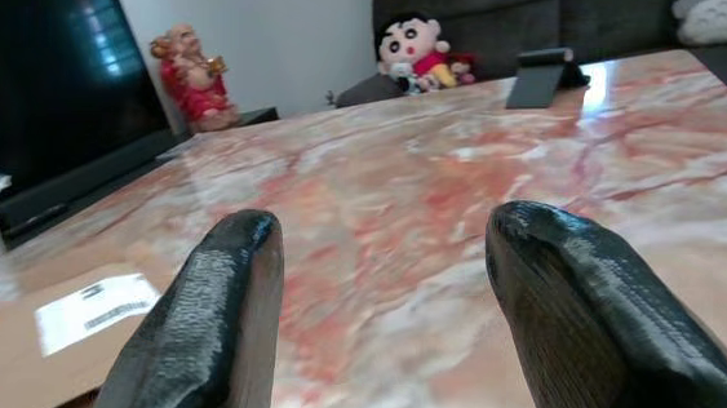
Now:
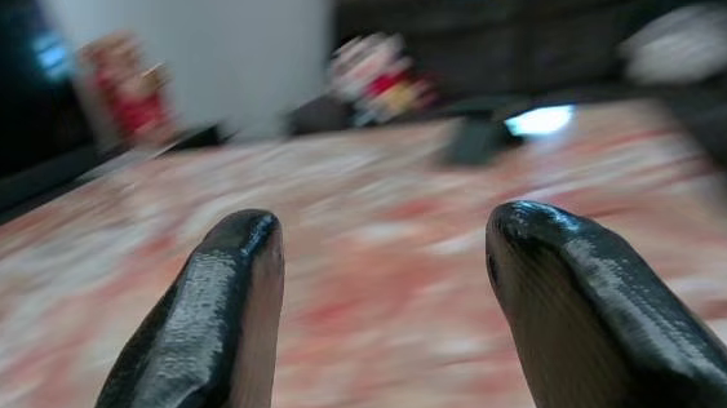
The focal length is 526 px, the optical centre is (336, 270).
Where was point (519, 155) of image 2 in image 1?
[579, 94]
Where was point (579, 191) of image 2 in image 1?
[634, 112]
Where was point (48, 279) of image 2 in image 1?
[199, 207]
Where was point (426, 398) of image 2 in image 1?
hidden
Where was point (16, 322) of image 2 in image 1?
[190, 231]
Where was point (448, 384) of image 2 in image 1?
hidden
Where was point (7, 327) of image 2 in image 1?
[185, 234]
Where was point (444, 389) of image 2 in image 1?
hidden
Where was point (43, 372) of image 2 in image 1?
hidden
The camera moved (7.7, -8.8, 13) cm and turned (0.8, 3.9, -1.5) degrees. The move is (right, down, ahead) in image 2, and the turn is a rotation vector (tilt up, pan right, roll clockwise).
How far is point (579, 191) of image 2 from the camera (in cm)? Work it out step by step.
In image 1: (634, 112)
Lens distortion: small
Corrected for the turn = (634, 112) rotated by (-0.8, -3.9, 1.5) degrees = (591, 132)
Disparity in y = 132 - 191 = -59 px
Pixels from centre = 132 - 270 = -138 px
Depth = (focal length · move down - pixels from centre · move ahead) / disparity = (526 · (-8.8) - (-138) · 13) / (-59) = (-4628.8 - (-1794)) / (-59) = -2834.8 / (-59) = 48.0 cm
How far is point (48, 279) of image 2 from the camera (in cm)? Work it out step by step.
In image 1: (199, 207)
Lens distortion: small
Corrected for the turn = (199, 207) rotated by (-0.8, -3.9, 1.5) degrees = (162, 209)
Disparity in x = 162 - 48 = 114 px
Pixels from centre = 162 - 336 = -174 px
Depth = (focal length · move right - pixels from centre · move ahead) / disparity = (526 · 7.7 - (-174) · 13) / 114 = (4050.2 - (-2262)) / 114 = 6312.2 / 114 = 55.4 cm
